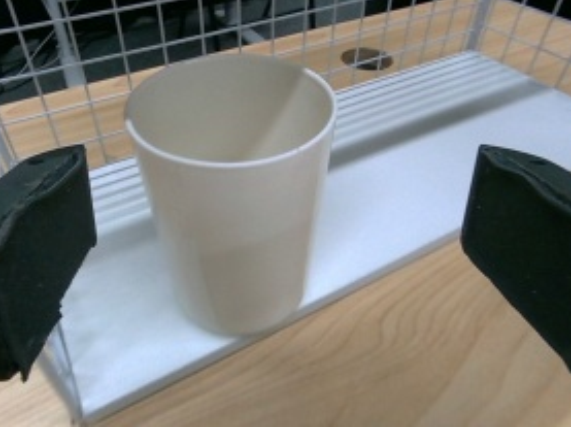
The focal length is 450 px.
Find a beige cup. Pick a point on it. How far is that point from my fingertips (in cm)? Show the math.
Where the fingertips would meet: at (287, 187), depth ≈ 11.2 cm
Beige cup: at (231, 188), depth ≈ 14.0 cm
Ahead = object depth - fingertip depth = 14.0 - 11.2 = 2.8 cm
Right of the fingertips ≈ -1.5 cm
Down from the fingertips ≈ 0.1 cm
Distance = √(ahead² + right² + down²) = √(2.8² + (-1.5)² + 0.1²) = 3.2 cm
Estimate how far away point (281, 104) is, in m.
0.186
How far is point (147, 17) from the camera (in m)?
1.887
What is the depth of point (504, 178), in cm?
8.1
